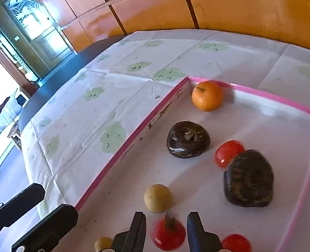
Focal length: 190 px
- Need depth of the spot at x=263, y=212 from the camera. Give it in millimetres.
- 136 mm
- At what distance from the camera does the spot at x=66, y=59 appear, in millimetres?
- 3755 mm
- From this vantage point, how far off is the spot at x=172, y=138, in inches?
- 8.0 in
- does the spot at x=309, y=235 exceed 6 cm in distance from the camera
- yep
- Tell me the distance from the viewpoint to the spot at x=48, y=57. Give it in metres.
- 3.599 m
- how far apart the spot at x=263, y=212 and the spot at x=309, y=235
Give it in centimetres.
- 5.4 cm
